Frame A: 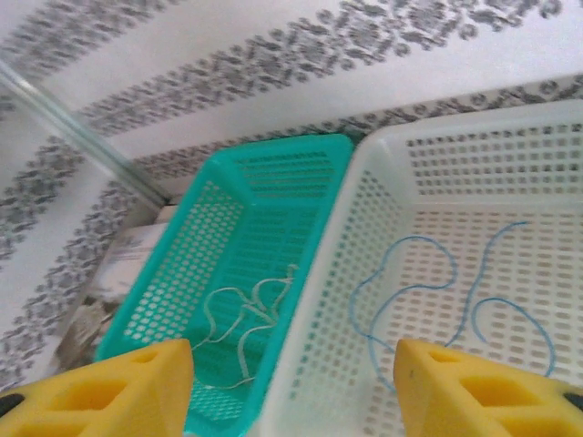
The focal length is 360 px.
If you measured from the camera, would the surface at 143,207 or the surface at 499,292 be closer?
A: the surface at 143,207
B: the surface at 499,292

B: the surface at 499,292

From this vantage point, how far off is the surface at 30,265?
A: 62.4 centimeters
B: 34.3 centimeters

A: 62.4 centimeters

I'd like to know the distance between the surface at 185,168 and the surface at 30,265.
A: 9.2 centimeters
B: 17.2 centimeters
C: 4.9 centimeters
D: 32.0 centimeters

D: 32.0 centimeters

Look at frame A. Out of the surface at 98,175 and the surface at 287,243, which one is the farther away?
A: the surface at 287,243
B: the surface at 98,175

B: the surface at 98,175

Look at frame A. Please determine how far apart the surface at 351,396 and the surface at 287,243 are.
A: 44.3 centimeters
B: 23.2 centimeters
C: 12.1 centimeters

B: 23.2 centimeters

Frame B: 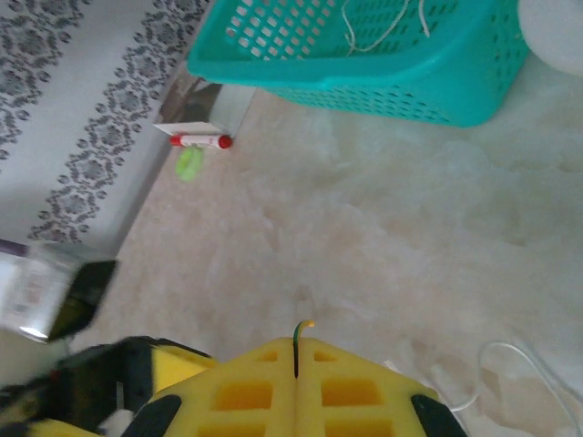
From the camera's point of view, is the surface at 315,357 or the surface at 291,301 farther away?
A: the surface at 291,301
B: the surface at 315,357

A: the surface at 291,301

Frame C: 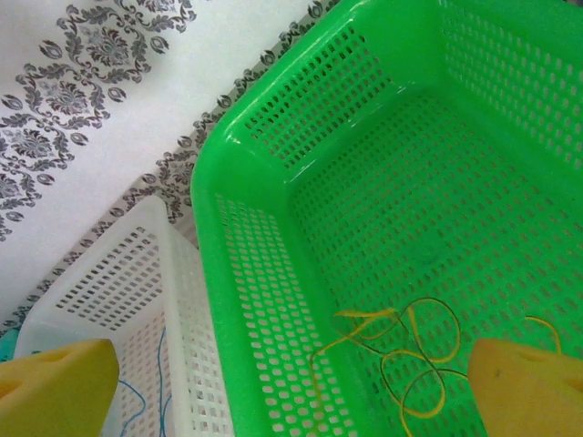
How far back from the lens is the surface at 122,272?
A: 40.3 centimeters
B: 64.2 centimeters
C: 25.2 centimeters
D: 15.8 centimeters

A: 40.3 centimeters

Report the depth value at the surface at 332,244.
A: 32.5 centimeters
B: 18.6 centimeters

A: 32.5 centimeters

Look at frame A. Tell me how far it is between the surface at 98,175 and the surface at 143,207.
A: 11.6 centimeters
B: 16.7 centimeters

A: 11.6 centimeters

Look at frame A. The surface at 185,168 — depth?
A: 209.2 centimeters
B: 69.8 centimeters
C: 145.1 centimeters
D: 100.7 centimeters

B: 69.8 centimeters

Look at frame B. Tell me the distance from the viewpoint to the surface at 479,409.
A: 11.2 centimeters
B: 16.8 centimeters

B: 16.8 centimeters

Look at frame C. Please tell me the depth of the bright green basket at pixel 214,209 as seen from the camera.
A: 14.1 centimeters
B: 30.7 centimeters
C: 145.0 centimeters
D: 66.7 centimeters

B: 30.7 centimeters

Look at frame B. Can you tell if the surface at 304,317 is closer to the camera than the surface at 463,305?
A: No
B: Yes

A: No

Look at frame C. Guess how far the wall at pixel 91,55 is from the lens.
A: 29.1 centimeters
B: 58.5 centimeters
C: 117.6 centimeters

A: 29.1 centimeters

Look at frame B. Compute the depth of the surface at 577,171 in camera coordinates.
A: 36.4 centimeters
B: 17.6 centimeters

B: 17.6 centimeters

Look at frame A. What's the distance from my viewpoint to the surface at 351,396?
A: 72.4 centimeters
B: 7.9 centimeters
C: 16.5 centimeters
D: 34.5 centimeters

D: 34.5 centimeters

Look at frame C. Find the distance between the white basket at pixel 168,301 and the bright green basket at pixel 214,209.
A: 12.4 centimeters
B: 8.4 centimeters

B: 8.4 centimeters

